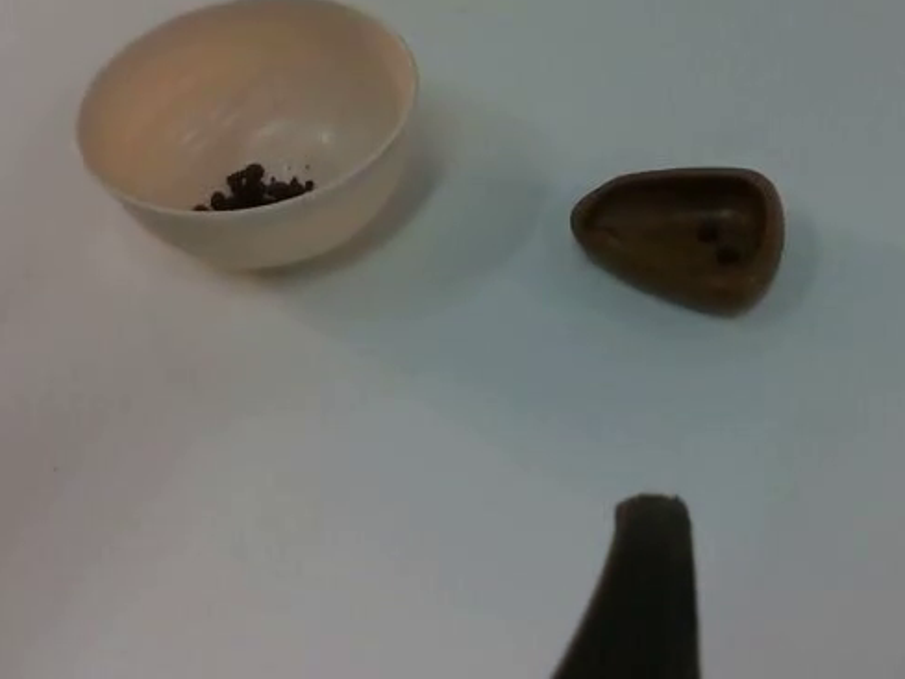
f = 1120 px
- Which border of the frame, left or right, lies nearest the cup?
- right
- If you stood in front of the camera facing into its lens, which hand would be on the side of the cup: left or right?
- left
